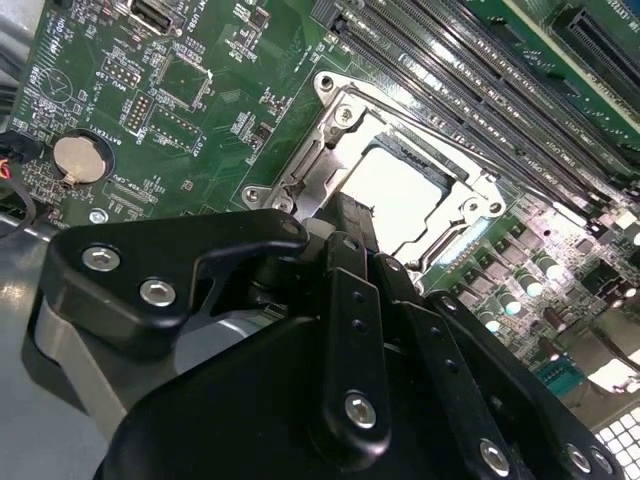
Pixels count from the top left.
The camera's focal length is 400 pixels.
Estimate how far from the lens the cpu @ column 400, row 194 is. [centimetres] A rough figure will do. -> Around 17 cm
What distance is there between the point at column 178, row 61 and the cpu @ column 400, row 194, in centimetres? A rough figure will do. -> Around 10 cm
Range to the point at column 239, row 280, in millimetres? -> Around 107 mm
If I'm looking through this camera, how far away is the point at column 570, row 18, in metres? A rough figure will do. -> Around 0.14 m
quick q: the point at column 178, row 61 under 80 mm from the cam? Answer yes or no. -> No
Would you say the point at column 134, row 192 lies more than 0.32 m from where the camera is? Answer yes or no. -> No
